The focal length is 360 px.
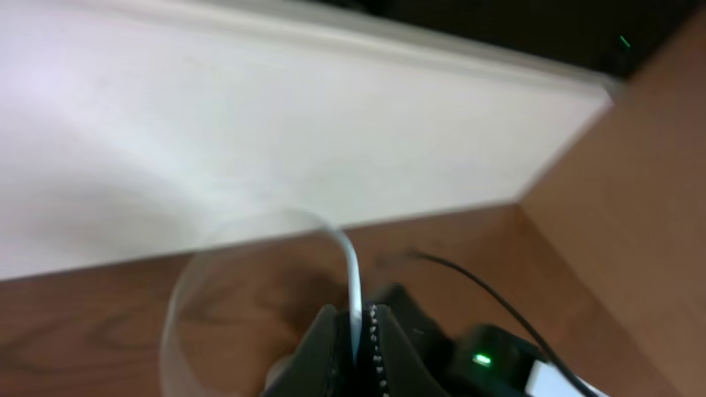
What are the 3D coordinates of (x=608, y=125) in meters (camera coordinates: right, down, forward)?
(0.595, -0.174, 0.836)

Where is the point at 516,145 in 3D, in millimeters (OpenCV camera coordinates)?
(352, -118, 782)

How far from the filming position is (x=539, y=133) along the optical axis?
31.02 inches

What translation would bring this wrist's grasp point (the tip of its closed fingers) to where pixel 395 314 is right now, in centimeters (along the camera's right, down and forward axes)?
(3.8, 7.4, 23.6)

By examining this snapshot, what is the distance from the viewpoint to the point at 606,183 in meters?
0.848

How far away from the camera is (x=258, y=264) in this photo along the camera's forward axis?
59.1 cm

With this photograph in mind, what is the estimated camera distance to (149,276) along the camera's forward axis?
510mm

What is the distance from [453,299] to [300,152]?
42.9 centimetres

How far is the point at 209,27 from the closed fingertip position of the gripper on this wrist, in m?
0.325

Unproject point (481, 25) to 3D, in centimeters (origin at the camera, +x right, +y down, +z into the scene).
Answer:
(20.0, -27.5, 56.5)

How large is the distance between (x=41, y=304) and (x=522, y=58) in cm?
80.6

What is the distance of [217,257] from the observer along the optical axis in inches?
22.47

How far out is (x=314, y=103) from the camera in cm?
44.4

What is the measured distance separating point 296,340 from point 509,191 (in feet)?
2.361

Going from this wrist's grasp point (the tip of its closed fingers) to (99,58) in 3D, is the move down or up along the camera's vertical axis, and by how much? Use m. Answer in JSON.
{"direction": "up", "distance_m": 0.153}

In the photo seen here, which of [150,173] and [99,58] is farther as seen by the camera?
[150,173]

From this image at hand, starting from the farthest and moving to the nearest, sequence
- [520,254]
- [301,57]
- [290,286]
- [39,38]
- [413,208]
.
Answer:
1. [520,254]
2. [413,208]
3. [290,286]
4. [301,57]
5. [39,38]

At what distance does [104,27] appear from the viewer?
11.33 inches

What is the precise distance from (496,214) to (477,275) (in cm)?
26.1

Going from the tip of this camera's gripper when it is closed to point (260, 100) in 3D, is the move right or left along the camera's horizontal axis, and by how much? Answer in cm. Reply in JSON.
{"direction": "left", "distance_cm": 10.7}

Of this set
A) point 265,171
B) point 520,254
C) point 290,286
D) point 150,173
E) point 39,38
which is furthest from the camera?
point 520,254

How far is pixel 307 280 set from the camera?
1.990 ft

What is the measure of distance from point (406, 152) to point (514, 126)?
0.257 metres

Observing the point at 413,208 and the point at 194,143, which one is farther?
the point at 413,208

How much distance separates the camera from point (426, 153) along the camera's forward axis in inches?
25.50

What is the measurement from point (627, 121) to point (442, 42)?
0.579 meters
